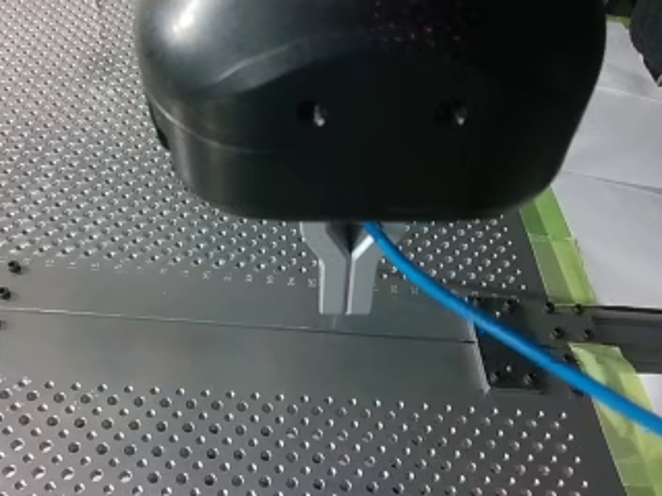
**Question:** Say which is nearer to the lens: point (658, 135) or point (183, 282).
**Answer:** Point (183, 282).

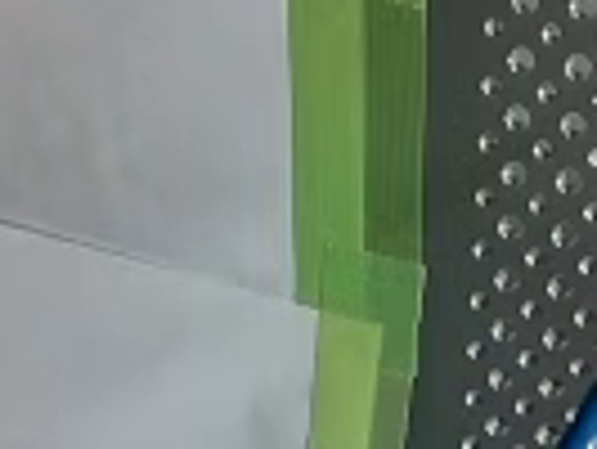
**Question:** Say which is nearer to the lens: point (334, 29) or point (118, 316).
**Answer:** Point (334, 29).

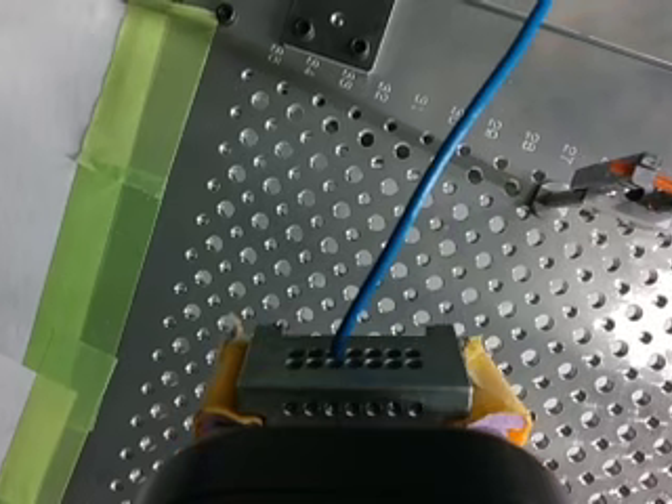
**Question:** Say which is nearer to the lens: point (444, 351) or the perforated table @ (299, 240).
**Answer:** Point (444, 351).

